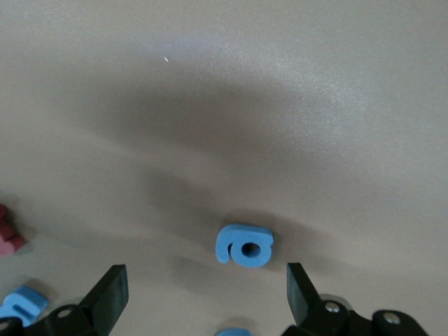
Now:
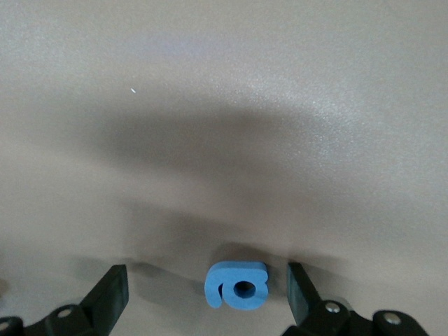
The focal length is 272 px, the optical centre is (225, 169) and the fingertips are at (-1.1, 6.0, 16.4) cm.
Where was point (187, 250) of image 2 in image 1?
[197, 213]
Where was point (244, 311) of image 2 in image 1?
[248, 268]
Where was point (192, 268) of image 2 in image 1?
[203, 228]
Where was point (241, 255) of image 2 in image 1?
[249, 220]
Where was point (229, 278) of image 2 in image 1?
[238, 239]
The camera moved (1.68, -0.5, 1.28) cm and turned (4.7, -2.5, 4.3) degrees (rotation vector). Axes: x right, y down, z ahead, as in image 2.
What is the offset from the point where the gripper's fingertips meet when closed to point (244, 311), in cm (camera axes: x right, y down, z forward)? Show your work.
Same point in image 1: (248, 268)
Lens distortion: small
With the camera's turn undone = (248, 268) rotated by (-4.7, 2.5, -4.3) degrees = (270, 292)
Shift in x = 270 − 244 = 26 px
Pixels from centre = 270 − 225 = 45 px
Depth = (focal length × move right − pixels from centre × move ahead) / shift = (272 × 1.68 − 45 × 1.28) / 26 = (456.96 − 57.6) / 26 = 399.36 / 26 = 15.4 cm
Right of the camera = (x − centre x) × depth / focal length = (244 − 225) × 15.4 / 272 = 1.1 cm
Down from the camera = (y − centre y) × depth / focal length = (311 − 169) × 15.4 / 272 = 8.0 cm
Offset = (right, down, depth) − fingertips = (1.1, 8.0, 15.4) − (-1.1, 6.0, 16.4) = (2.2, 2.0, -1.0) cm
Between the fingers? no
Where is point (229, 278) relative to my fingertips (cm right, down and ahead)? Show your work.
Same point in image 1: (238, 239)
Lens distortion: small
With the camera's turn undone = (238, 239) rotated by (-4.7, 2.5, -4.3) degrees = (257, 262)
Shift in x = 257 − 229 = 28 px
Pixels from centre = 257 − 225 = 32 px
Depth = (focal length × move right − pixels from centre × move ahead) / shift = (272 × 1.68 − 32 × 1.28) / 28 = (456.96 − 40.96) / 28 = 416 / 28 = 14.9 cm
Right of the camera = (x − centre x) × depth / focal length = (229 − 225) × 14.9 / 272 = 0.2 cm
Down from the camera = (y − centre y) × depth / focal length = (278 − 169) × 14.9 / 272 = 6.0 cm
Offset = (right, down, depth) − fingertips = (0.2, 6.0, 14.9) − (-1.1, 6.0, 16.4) = (1.3, 0.0, -1.5) cm
Between the fingers? yes
